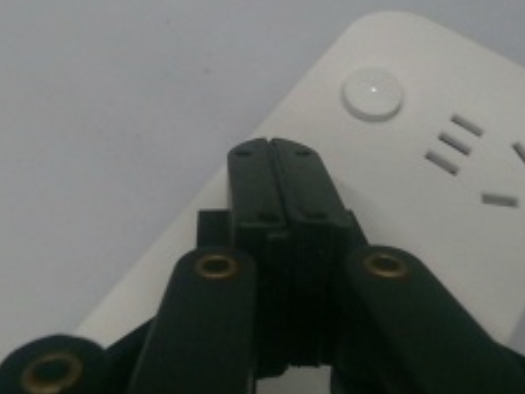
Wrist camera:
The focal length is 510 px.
The breadth of the round button is about 1.4 cm.
